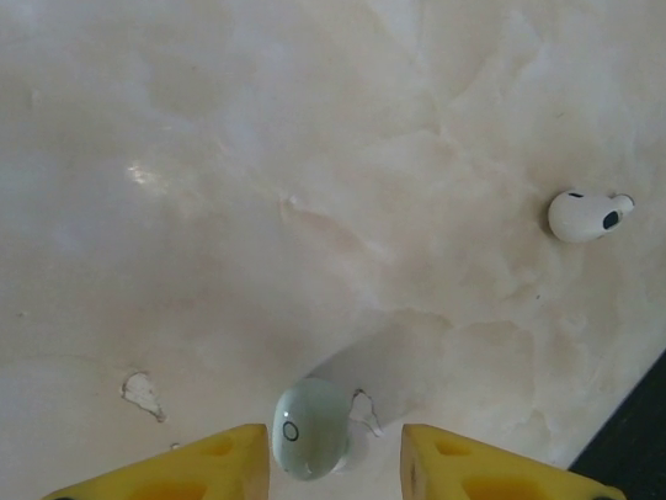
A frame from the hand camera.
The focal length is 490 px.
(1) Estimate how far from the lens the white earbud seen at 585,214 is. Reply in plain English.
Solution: That's 11.7 cm.
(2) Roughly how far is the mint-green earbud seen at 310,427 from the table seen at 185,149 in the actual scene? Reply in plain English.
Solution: They're about 5.7 cm apart.
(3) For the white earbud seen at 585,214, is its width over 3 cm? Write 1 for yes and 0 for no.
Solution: 0
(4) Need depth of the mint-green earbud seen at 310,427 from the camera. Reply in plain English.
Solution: 9.4 cm.
